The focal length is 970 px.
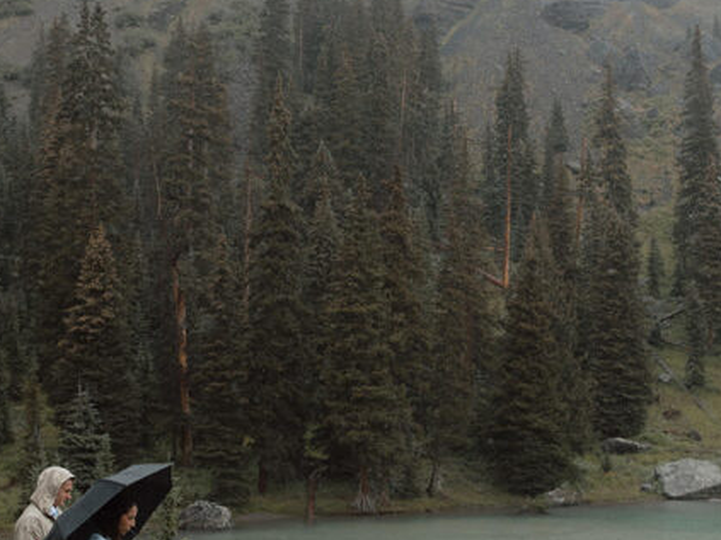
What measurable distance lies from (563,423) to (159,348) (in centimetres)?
2358

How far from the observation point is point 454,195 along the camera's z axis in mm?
67255

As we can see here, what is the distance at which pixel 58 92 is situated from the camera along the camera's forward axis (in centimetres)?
7048

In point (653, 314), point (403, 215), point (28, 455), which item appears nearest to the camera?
point (28, 455)

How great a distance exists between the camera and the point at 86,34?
60.1 m

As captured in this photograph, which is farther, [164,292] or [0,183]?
[0,183]

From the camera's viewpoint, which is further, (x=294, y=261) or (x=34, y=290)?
(x=34, y=290)

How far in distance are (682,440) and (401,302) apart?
2249 cm

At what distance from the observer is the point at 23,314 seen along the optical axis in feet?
217

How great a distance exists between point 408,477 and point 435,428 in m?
3.05

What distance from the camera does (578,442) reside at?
5595 cm

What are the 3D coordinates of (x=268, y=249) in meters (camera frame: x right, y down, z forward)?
(-4.86, -1.03, 52.32)

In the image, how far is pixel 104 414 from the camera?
49907 millimetres

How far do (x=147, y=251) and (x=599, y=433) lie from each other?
3474cm

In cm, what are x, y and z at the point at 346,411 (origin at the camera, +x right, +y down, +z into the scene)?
(-65, 717, 4880)

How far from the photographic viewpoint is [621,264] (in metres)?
64.9

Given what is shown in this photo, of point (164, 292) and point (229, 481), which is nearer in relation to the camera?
point (229, 481)

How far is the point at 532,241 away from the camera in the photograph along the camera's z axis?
62.4 m

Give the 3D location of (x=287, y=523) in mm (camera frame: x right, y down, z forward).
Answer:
(-3458, 12119, 45872)

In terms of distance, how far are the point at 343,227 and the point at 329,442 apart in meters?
19.0

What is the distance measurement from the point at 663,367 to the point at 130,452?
1558 inches

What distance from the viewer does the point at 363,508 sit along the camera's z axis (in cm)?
4873

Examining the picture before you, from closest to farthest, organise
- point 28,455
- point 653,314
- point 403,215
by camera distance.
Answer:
point 28,455 → point 403,215 → point 653,314
